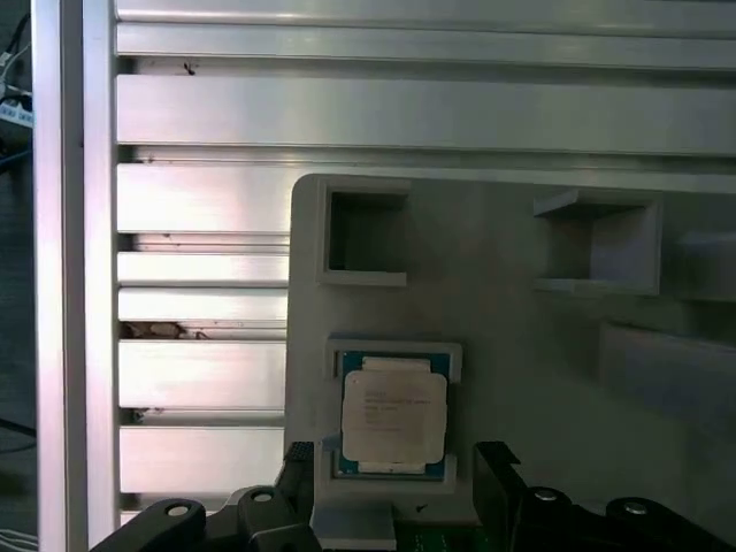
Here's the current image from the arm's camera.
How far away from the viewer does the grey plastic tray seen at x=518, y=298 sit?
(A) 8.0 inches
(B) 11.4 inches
A
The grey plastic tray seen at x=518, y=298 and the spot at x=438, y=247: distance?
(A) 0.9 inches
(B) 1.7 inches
B
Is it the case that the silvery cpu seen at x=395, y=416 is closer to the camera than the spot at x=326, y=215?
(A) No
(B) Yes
A
